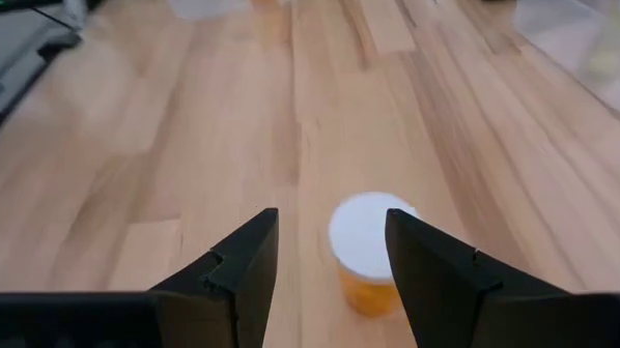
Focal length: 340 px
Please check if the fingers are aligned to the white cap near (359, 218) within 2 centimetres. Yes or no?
no
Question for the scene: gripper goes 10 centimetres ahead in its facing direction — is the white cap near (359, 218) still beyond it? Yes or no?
no
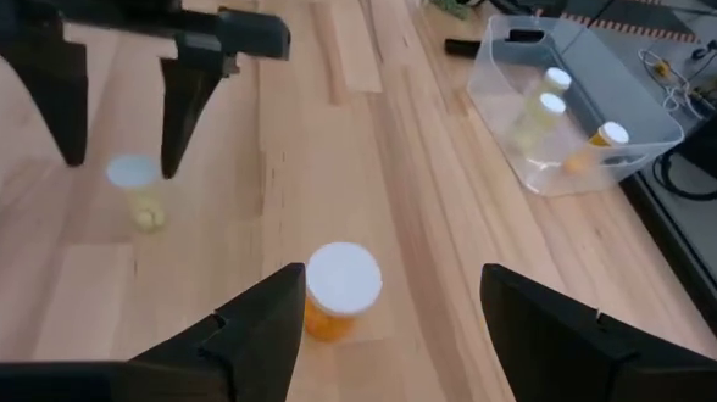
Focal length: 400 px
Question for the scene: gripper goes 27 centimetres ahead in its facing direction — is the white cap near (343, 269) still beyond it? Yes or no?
no
